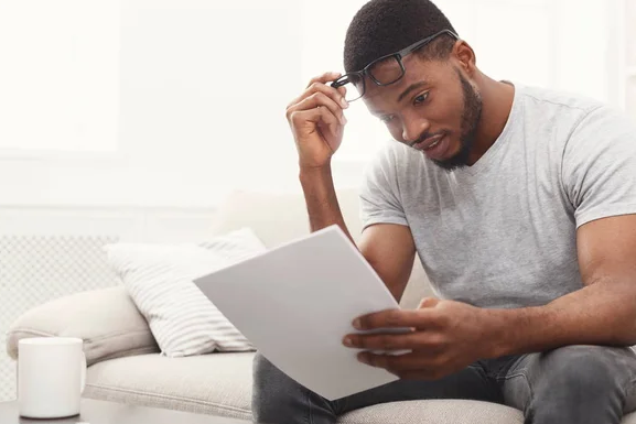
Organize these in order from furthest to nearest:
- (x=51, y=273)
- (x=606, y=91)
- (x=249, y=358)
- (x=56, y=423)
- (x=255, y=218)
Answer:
1. (x=606, y=91)
2. (x=51, y=273)
3. (x=255, y=218)
4. (x=249, y=358)
5. (x=56, y=423)

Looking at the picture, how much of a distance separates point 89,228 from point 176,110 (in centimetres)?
54

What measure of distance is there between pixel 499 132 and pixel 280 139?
1842 mm

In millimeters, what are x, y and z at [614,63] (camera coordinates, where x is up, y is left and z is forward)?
(683, -1360, 3932)

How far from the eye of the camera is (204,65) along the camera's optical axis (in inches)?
127

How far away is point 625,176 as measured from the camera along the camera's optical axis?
4.41 ft

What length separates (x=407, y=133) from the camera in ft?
5.00

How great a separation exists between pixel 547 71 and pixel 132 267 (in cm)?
264

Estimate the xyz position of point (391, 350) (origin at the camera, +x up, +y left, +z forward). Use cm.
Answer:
(-19, -10, 116)

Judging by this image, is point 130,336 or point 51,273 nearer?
point 130,336

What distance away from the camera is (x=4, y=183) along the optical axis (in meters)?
2.90

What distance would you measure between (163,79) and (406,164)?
5.49ft

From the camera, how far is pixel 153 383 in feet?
6.11

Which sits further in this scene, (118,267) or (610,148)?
(118,267)

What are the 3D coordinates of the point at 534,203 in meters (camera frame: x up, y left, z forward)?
(0.02, -0.37, 1.48)

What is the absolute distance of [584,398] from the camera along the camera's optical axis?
1.13 m

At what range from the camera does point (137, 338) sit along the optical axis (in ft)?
7.02

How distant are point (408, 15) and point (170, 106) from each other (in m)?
1.77

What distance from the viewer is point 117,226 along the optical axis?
304 cm

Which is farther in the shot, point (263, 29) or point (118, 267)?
point (263, 29)

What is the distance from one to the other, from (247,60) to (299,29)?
10.2 inches

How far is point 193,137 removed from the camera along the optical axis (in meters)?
3.20

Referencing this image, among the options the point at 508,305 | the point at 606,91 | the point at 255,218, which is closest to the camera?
the point at 508,305
